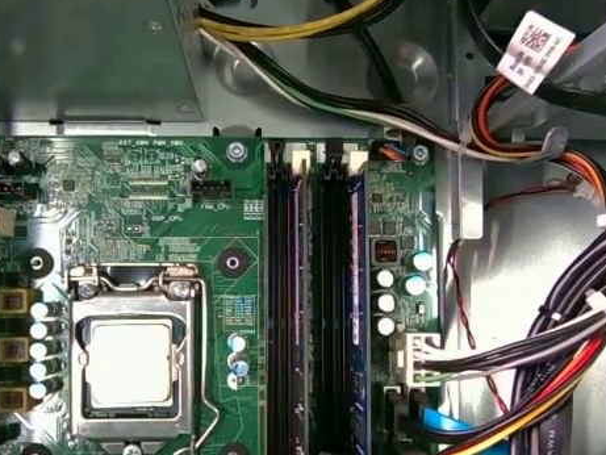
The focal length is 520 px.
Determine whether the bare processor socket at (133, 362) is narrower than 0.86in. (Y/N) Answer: N
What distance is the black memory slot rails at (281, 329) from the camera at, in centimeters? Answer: 20cm
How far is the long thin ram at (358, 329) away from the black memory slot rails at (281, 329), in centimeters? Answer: 3cm
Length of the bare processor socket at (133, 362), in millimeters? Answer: 68mm
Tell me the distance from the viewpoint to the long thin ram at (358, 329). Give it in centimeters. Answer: 19cm
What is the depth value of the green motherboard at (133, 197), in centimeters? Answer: 20cm
